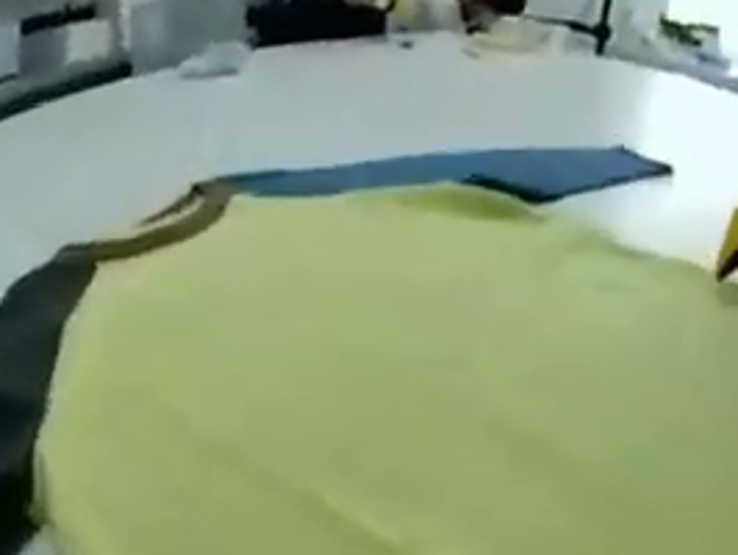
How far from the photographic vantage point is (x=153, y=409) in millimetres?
226

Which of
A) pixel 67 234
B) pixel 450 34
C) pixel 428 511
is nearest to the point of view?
pixel 428 511

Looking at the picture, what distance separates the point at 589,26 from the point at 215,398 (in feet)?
7.464

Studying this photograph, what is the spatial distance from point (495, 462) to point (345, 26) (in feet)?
5.388

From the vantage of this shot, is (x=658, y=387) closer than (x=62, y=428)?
No

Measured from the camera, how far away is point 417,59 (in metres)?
1.217

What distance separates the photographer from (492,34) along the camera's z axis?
1.718 m

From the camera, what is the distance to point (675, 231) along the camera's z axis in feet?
1.384

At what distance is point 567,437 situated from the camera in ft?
0.700

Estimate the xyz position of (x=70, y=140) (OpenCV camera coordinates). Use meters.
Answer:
(-0.382, -0.190, 0.672)

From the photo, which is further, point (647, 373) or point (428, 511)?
point (647, 373)

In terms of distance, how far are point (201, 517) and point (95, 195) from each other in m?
0.378

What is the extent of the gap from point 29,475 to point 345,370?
140 millimetres

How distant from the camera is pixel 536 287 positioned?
0.319 meters

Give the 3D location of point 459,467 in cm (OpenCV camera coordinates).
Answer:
(3.1, 6.7, 20.0)

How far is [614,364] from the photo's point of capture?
0.257 m

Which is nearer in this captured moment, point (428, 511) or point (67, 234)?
point (428, 511)

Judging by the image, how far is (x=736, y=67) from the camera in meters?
3.133

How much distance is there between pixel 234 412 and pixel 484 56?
4.266ft

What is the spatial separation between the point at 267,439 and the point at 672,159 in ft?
1.993

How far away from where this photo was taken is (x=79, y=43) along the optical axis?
6.667ft

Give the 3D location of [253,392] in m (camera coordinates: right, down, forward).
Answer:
(-0.048, 0.045, 0.236)

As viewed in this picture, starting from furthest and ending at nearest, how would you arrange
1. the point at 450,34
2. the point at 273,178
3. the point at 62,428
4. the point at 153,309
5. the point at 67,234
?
the point at 450,34 > the point at 273,178 > the point at 67,234 > the point at 153,309 > the point at 62,428
